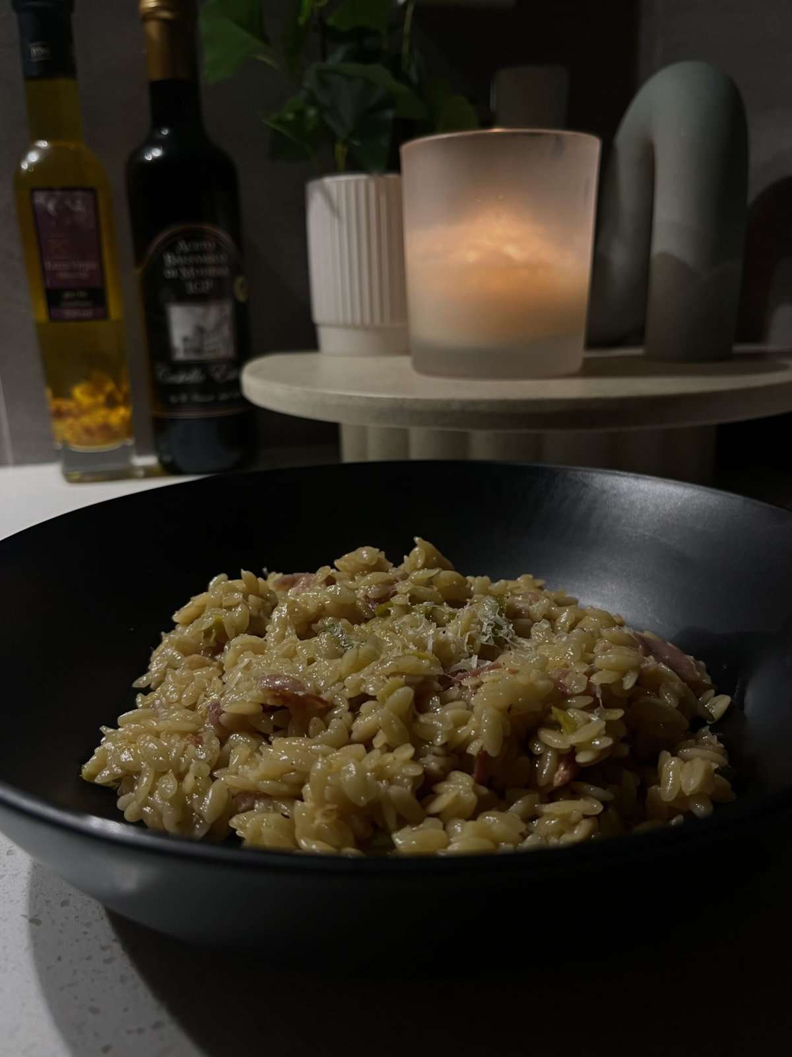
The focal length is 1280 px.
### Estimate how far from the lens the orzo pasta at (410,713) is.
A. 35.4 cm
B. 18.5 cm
A. 35.4 cm

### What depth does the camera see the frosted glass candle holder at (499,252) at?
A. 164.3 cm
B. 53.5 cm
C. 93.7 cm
B. 53.5 cm

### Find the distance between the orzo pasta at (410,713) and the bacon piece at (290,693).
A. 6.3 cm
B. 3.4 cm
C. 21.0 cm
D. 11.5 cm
B. 3.4 cm

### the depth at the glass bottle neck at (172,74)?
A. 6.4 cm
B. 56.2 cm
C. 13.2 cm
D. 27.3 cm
B. 56.2 cm

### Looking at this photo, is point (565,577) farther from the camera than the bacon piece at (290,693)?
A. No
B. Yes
B. Yes

